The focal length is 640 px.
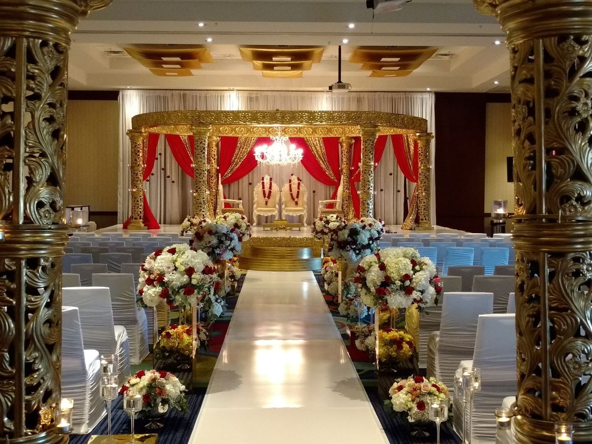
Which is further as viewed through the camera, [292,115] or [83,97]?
[83,97]

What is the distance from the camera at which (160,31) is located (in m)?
11.9

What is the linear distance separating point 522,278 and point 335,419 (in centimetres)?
245

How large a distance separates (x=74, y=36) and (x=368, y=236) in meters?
7.54

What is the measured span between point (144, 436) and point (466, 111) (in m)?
18.0

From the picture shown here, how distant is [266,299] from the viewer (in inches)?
364

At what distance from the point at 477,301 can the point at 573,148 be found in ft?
9.62

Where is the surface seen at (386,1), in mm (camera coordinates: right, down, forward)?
(1297, -3157, 9125)

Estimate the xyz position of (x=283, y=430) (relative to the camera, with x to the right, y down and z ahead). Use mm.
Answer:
(-80, 1358, 4148)

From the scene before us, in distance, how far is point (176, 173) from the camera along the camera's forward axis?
19.8 meters

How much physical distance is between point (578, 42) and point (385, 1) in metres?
7.42

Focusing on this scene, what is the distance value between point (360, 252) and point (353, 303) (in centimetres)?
117

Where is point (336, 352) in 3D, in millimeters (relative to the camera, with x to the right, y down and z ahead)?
(397, 1276, 6195)

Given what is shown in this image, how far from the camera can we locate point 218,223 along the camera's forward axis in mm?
8805

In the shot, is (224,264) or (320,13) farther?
(320,13)

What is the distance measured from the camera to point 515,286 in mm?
2334

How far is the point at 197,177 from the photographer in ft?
46.2

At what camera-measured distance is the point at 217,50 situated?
1631cm

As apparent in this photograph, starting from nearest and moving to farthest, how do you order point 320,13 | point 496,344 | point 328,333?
point 496,344 < point 328,333 < point 320,13

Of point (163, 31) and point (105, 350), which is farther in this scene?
point (163, 31)

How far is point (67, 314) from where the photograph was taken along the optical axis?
3.99m

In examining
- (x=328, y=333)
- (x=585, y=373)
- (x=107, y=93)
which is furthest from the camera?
(x=107, y=93)

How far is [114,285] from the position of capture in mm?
6074
